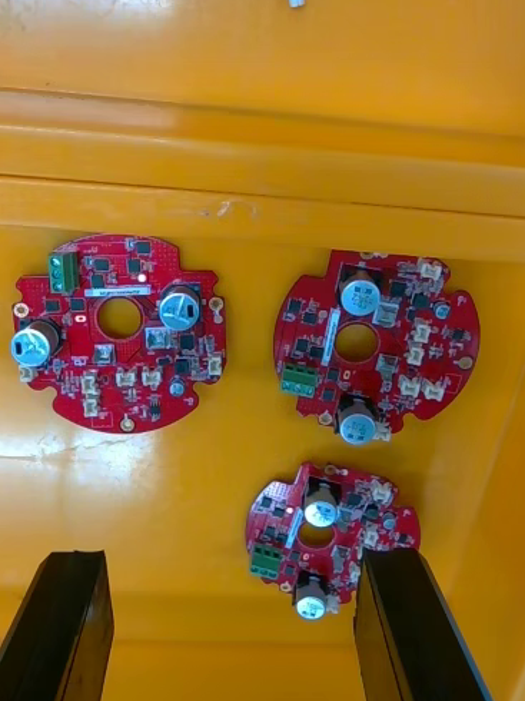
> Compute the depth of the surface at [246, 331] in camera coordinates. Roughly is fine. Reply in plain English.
Along the camera's viewing axis, the surface at [246, 331] is 0.26 meters out.
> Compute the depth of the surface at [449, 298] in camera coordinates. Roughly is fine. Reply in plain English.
Along the camera's viewing axis, the surface at [449, 298] is 0.24 meters out.
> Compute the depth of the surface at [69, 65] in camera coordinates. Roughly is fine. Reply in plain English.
Along the camera's viewing axis, the surface at [69, 65] is 0.20 meters out.
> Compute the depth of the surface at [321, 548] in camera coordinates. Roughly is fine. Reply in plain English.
Along the camera's viewing axis, the surface at [321, 548] is 0.31 meters out.
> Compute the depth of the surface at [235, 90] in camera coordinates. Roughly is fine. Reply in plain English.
Along the camera's viewing axis, the surface at [235, 90] is 0.21 meters out.
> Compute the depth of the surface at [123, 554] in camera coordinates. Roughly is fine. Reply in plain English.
Along the camera's viewing axis, the surface at [123, 554] is 0.32 meters out.
